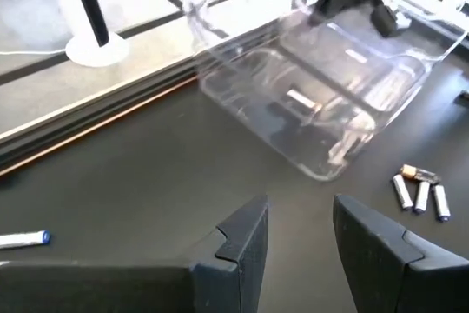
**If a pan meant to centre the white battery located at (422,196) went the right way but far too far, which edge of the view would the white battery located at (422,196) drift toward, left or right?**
left

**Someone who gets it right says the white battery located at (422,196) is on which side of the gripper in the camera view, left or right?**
right

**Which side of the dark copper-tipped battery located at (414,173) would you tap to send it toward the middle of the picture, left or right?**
right

